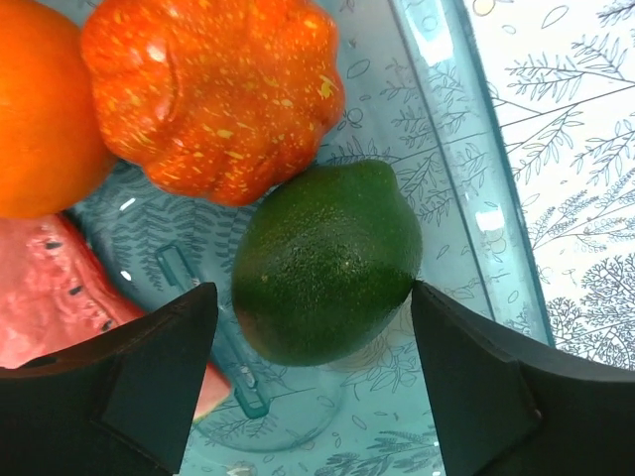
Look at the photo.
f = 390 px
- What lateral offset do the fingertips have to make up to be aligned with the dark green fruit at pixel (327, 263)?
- right 0.5 centimeters
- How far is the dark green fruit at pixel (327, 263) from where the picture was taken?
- ~12.2 centimeters
